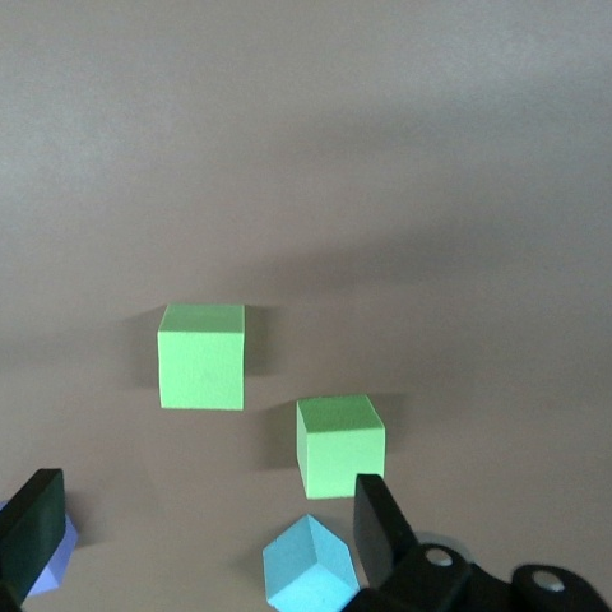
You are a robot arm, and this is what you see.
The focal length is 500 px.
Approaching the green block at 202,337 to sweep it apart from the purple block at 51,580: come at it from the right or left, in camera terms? left
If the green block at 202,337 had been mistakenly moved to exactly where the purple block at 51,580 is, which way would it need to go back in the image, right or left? right
